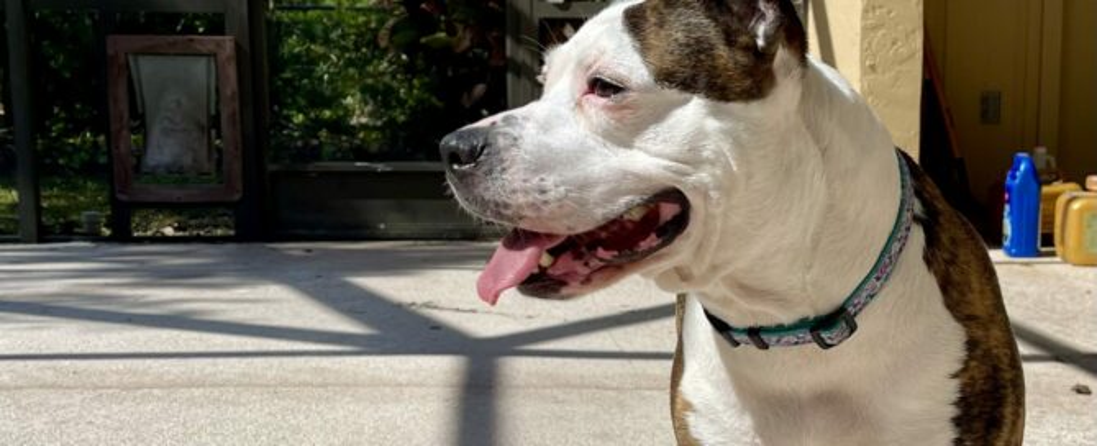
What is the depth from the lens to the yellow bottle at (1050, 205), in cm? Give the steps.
Edges: (1076, 182), (1041, 233)
Actual span parallel to the image plane ~ 35.2 cm
Span in pixels = sqrt((1076 - 1041)**2 + (233 - 182)**2) = 62 px
Focal length ~ 1270 px
Depth = focal length * actual span / span in pixels = 1270 * 35.2 / 62 = 721.0 cm
